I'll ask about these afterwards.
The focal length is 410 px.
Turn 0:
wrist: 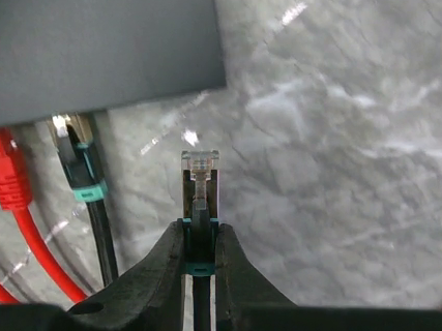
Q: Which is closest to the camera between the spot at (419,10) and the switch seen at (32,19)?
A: switch seen at (32,19)
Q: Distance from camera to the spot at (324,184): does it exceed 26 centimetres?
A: no
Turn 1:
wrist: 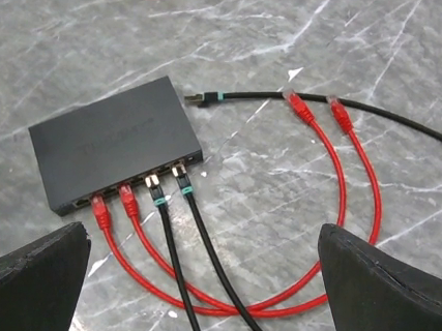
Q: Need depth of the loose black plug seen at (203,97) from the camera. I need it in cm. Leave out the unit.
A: 45
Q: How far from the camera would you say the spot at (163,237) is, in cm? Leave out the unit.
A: 40
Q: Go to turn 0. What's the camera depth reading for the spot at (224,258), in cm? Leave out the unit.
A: 10
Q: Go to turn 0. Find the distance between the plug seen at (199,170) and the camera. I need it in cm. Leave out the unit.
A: 13
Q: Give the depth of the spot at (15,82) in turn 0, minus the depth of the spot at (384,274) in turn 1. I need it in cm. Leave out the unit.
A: 3
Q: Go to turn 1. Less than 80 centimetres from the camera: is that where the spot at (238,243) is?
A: yes
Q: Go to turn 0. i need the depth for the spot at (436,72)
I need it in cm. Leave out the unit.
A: 15
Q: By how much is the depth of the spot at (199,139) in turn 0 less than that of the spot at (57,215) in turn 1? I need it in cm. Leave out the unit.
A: 25
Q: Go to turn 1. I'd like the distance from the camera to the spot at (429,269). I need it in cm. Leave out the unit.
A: 38
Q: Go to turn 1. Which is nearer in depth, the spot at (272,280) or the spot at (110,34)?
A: spot at (272,280)
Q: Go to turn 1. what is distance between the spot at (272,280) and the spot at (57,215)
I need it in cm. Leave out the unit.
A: 22
